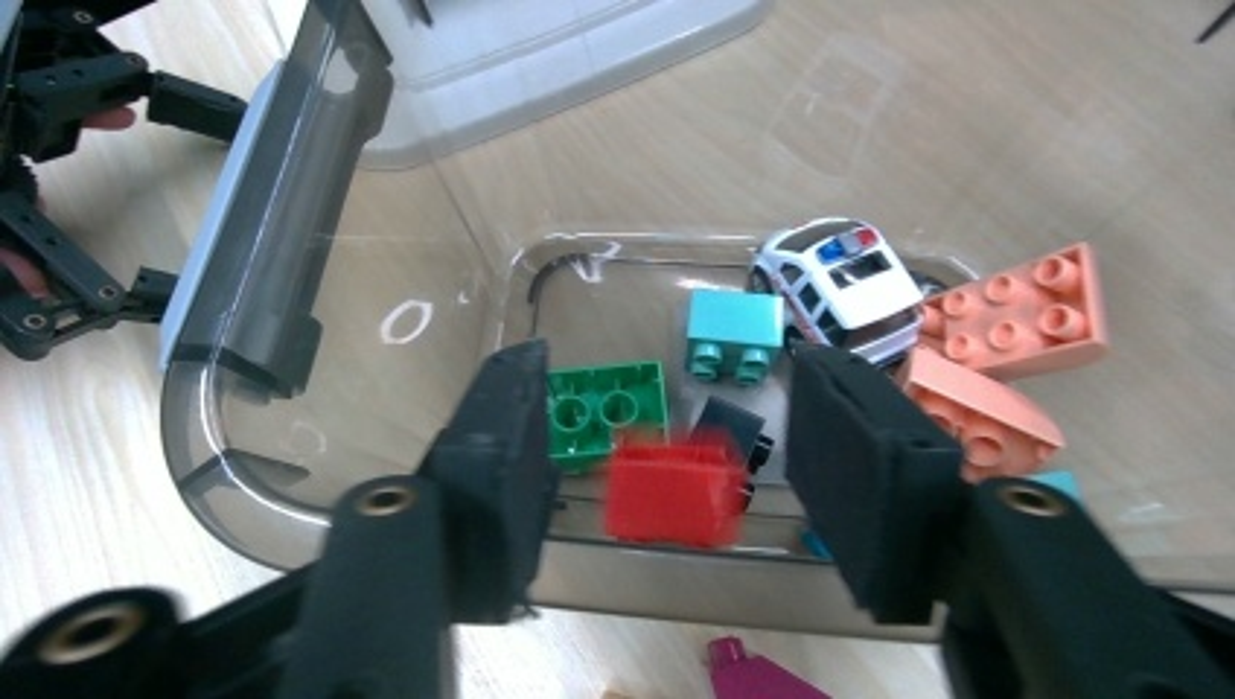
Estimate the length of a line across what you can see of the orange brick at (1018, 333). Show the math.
Real span ~ 3.3 cm
Edges: (1000, 276), (1032, 373)
Apparent span = sqrt((1032 - 1000)**2 + (373 - 276)**2) = 102 px
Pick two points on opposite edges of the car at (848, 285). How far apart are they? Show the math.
Real span ~ 5.8 cm
Edges: (759, 254), (918, 310)
Apparent span = sqrt((918 - 759)**2 + (310 - 254)**2) = 169 px
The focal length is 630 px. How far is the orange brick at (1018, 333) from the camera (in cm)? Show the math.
Distance from the camera = focal length * real span / apparent span = 630 * 3.3 / 102 = 20.4 cm
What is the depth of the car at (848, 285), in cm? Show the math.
Distance from the camera = focal length * real span / apparent span = 630 * 5.8 / 169 = 21.6 cm
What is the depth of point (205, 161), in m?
0.299
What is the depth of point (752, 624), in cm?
9.5
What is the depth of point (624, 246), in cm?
26.6
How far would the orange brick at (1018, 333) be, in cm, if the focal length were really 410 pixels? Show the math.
Distance from the camera = focal length * real span / apparent span = 410 * 3.3 / 102 = 13.3 cm
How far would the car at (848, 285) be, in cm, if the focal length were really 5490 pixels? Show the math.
Distance from the camera = focal length * real span / apparent span = 5490 * 5.8 / 169 = 188.4 cm
